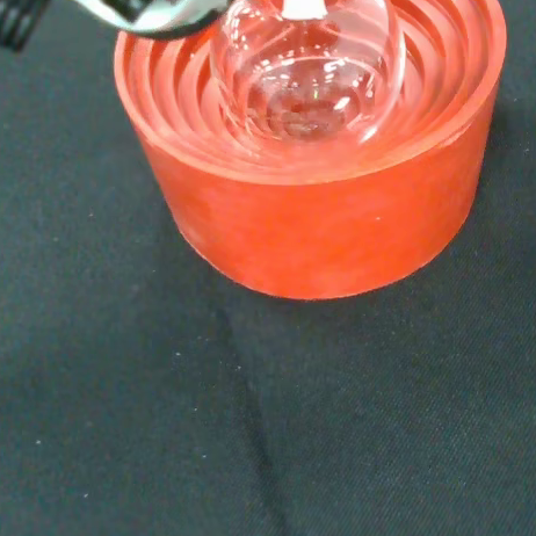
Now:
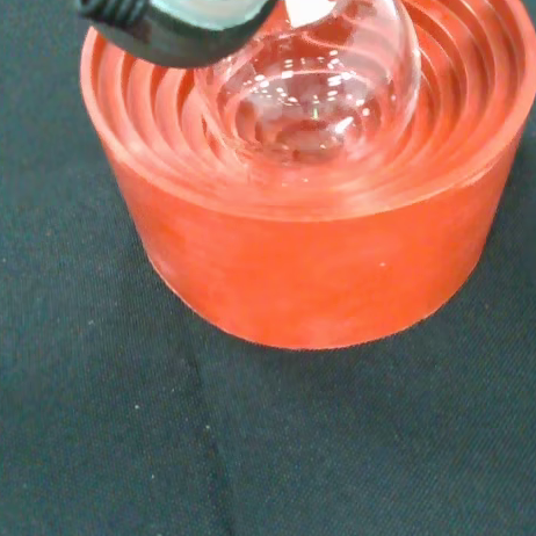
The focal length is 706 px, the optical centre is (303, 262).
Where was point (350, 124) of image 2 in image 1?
[348, 102]
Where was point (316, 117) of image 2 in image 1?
[316, 97]
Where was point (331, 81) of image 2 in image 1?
[328, 66]
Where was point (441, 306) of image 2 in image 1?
[436, 256]
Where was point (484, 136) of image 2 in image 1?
[459, 102]
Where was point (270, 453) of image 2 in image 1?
[293, 385]
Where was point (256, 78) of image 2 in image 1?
[263, 64]
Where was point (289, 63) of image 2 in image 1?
[290, 52]
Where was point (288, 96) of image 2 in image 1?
[291, 81]
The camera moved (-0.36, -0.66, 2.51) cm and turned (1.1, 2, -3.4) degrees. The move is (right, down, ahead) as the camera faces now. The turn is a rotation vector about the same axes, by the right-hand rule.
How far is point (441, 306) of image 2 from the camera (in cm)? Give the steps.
In image 1: (436, 256)
Lens distortion: small
Corrected for the turn = (436, 256) rotated by (-1.1, -2, 3.4) degrees = (410, 277)
Shift in x = 410 - 441 = -31 px
Pixels from centre = 410 - 303 = 107 px
Depth = (focal length * move right - pixels from centre * move ahead) / shift = (706 * (-0.36) - 107 * 2.51) / (-31) = (-254.16 - 268.57) / (-31) = -522.73 / (-31) = 16.9 cm
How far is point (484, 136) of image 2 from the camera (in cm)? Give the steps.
In image 1: (459, 102)
Lens distortion: small
Corrected for the turn = (459, 102) rotated by (-1.1, -2, 3.4) degrees = (441, 126)
Shift in x = 441 - 484 = -43 px
Pixels from centre = 441 - 303 = 138 px
Depth = (focal length * move right - pixels from centre * move ahead) / shift = (706 * (-0.36) - 138 * 2.51) / (-43) = (-254.16 - 346.38) / (-43) = -600.54 / (-43) = 14.0 cm
